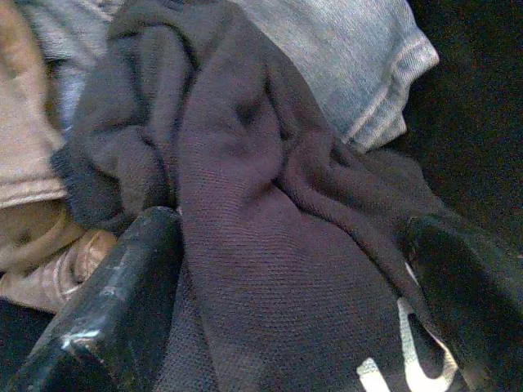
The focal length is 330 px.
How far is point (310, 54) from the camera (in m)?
0.152
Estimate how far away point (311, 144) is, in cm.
12.2
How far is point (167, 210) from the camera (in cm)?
9.1
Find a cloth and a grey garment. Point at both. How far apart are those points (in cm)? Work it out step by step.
Cloth: at (200, 122), depth ~ 9.1 cm
Grey garment: at (358, 51), depth ~ 15.3 cm
Difference in the image plane ~ 7.7 cm
Depth difference = 15.3 - 9.1 = 6.2 cm
Distance = sqrt(difference in the image plane**2 + depth difference**2) = sqrt(7.7**2 + 6.2**2) = 9.9 cm
